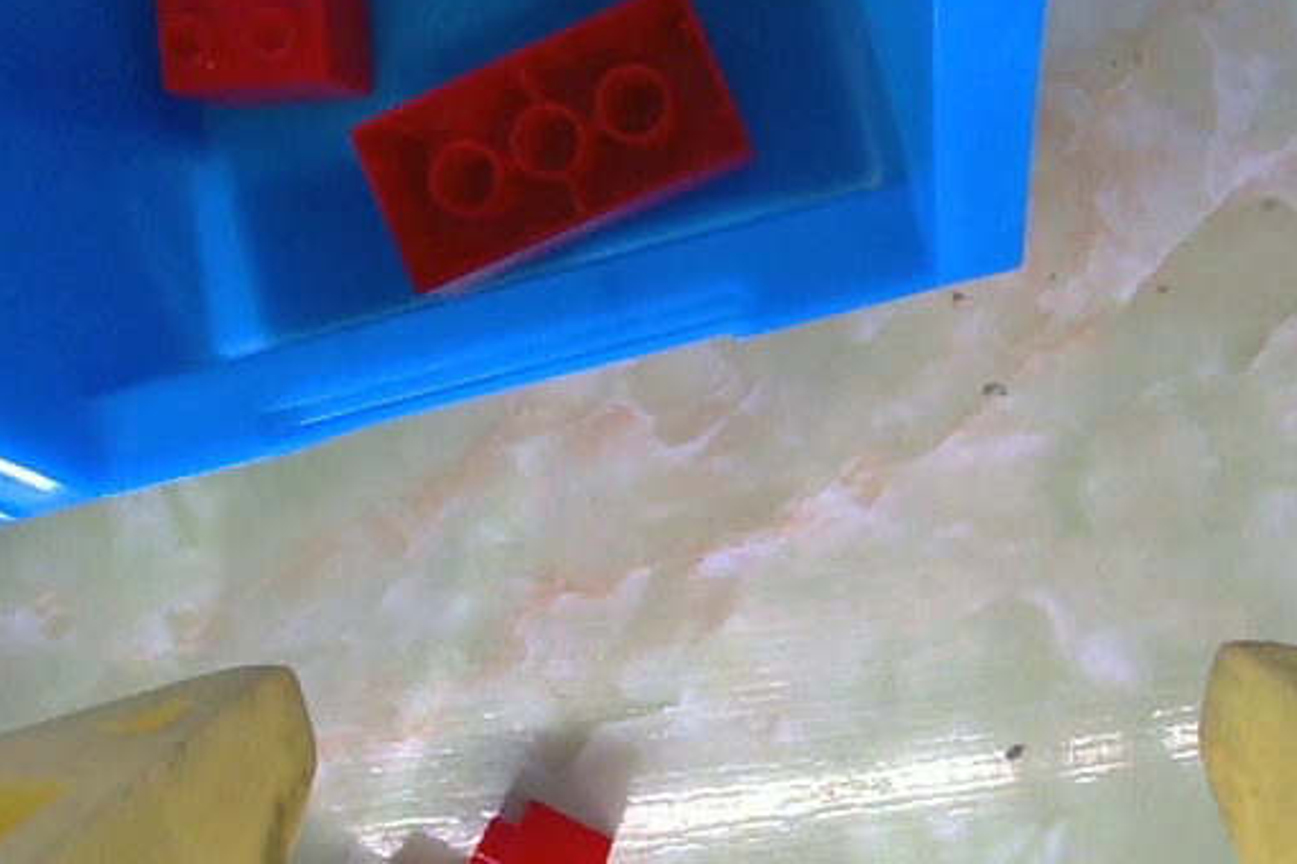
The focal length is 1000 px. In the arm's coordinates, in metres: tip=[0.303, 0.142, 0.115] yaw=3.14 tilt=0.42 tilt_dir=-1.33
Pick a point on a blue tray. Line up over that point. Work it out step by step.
Blue tray: pixel (159, 286)
Going straight down, the gripper lands at: (808, 485)
Gap right in the image ~ -0.112 m
Gap up in the image ~ 0.042 m
Image right, in the arm's axes = (cos(yaw), sin(yaw)) = (cos(3.14), sin(3.14)) = (-1.000, 0.002)
Image up, in the arm's axes = (-sin(yaw), cos(yaw)) = (-0.002, -1.000)
Move = gap right * image right + gap up * image up = -0.112 * (-1.000, 0.002) + 0.042 * (-0.002, -1.000) = (0.112, -0.042) m
Goal = tip + move = (0.303, 0.142) + (0.112, -0.042) = (0.415, 0.100) m
Length of the move = sqrt(0.112**2 + (-0.042)**2) = 0.120 m
Lined up to begin with (within 0.02 m)? 0.120 >= 0.02, so no
